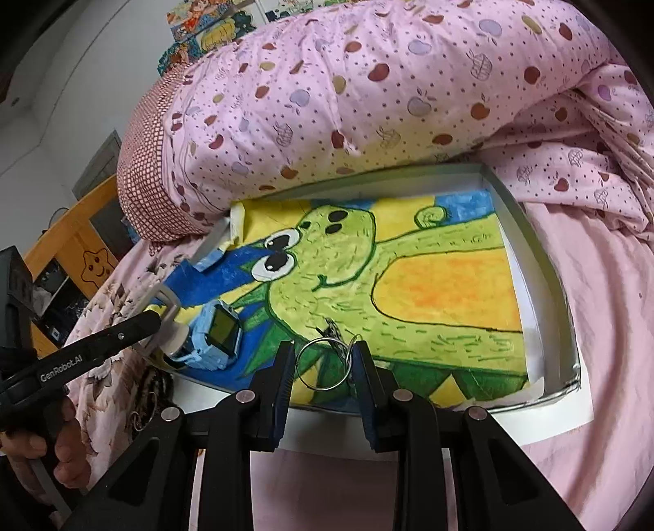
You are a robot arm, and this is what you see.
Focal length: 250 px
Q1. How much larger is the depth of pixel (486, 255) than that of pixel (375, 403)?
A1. 10.2 cm

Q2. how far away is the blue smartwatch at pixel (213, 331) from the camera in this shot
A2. 17.3 cm

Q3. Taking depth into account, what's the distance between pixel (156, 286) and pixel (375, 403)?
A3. 19.2 cm

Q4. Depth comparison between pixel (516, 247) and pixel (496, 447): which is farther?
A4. Pixel (516, 247)

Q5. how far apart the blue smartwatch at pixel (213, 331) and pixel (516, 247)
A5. 25.0 cm

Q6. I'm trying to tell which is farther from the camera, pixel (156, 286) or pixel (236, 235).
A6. Pixel (236, 235)

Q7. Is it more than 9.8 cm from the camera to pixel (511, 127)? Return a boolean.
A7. True

